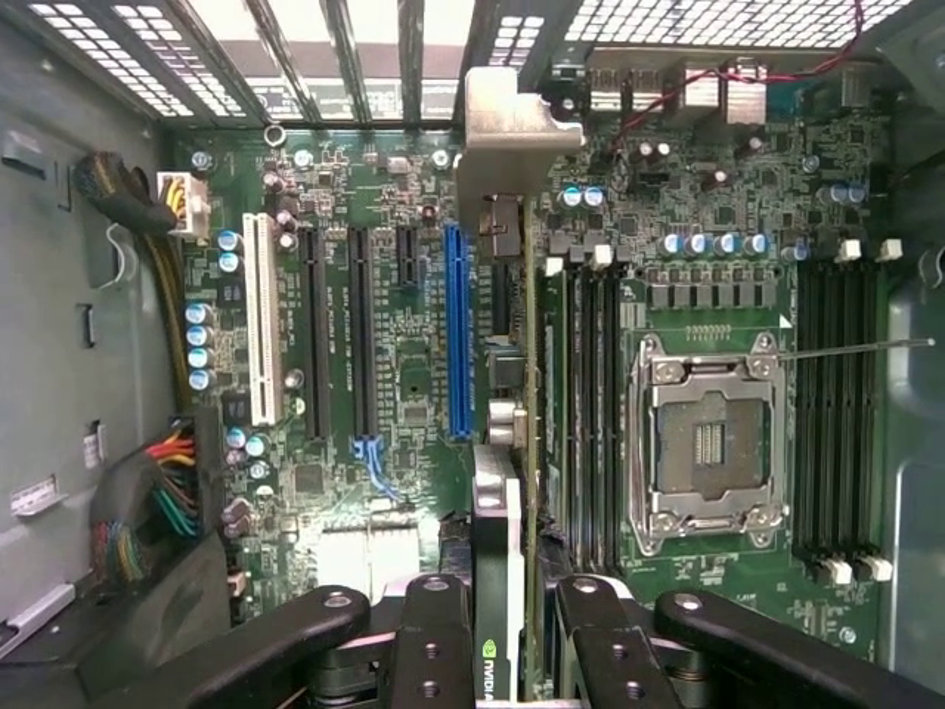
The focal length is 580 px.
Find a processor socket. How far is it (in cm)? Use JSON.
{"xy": [703, 412], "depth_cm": 26.7}
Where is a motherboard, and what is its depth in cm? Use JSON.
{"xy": [356, 336], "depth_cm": 24.9}
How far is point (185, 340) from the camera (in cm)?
24.4
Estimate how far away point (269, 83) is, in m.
0.204
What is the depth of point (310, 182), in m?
0.246
